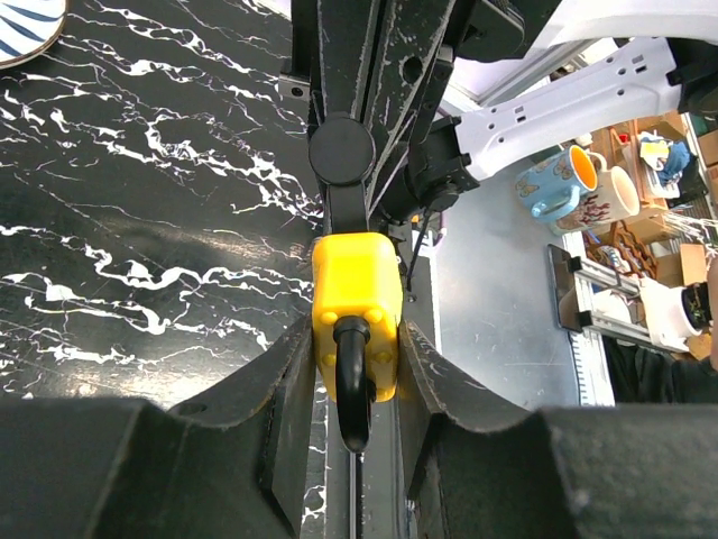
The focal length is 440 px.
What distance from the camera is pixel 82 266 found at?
0.360m

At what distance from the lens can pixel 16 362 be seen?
31.7 cm

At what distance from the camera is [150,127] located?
431 mm

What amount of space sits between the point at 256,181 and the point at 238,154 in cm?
3.5

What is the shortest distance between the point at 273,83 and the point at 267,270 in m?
0.247

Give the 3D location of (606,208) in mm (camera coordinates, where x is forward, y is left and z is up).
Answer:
(770, -436, 116)

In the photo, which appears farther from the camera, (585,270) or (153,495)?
(585,270)

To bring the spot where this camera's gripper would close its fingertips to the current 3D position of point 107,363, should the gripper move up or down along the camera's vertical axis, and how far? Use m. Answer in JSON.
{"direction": "down", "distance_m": 0.053}

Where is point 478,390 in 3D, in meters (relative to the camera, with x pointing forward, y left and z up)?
(0.087, -0.023, -0.023)

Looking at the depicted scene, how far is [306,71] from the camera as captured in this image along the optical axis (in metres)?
0.207

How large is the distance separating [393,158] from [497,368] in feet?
1.691

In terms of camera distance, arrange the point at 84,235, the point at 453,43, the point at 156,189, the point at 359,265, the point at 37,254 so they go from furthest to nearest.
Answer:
the point at 156,189, the point at 84,235, the point at 37,254, the point at 453,43, the point at 359,265

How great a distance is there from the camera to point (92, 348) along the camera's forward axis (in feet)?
1.140

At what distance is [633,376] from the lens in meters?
1.036

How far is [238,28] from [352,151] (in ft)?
1.620

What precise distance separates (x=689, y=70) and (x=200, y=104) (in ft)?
1.510

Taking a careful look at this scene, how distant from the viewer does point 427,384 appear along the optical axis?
3.51 inches

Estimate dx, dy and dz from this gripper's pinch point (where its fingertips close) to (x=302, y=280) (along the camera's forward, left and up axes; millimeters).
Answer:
(337, 63, 12)

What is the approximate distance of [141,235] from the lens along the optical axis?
1.298 ft

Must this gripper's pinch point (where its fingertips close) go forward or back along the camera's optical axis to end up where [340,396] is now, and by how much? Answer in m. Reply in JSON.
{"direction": "back", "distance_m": 0.038}

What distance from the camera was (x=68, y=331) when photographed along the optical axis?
1.119 feet

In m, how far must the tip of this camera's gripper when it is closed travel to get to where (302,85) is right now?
0.131

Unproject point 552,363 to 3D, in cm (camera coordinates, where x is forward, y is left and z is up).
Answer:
(73.1, -32.2, -15.0)

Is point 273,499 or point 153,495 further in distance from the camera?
point 273,499

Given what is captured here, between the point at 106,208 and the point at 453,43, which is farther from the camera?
the point at 106,208

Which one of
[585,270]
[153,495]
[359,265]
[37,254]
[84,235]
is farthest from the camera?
[585,270]

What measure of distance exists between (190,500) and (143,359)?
0.368 meters
